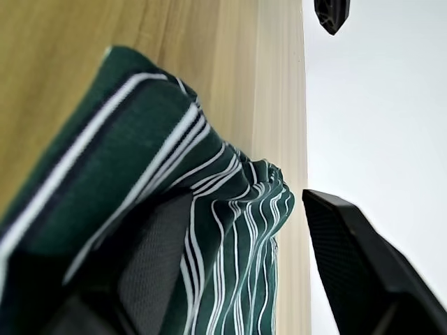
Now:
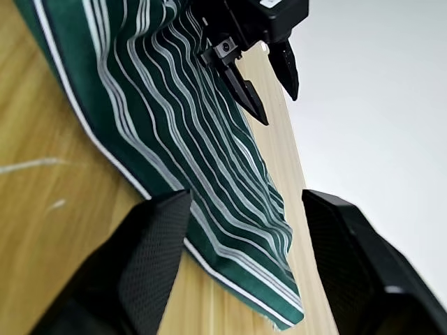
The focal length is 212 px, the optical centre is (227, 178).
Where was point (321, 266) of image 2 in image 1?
on the gripper
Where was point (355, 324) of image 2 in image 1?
on the gripper
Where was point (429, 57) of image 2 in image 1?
out of view
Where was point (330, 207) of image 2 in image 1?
on the gripper
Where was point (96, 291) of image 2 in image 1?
on the gripper
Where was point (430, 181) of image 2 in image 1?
out of view
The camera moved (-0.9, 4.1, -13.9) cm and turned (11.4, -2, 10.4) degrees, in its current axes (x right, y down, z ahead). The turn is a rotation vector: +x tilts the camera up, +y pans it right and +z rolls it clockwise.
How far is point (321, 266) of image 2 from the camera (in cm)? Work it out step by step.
Match in image 1: it moves with the camera, so can't triangulate
Depth by eye ≈ 8.0 cm
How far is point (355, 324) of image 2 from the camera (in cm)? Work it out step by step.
Match in image 1: it moves with the camera, so can't triangulate
Depth by eye ≈ 6.1 cm
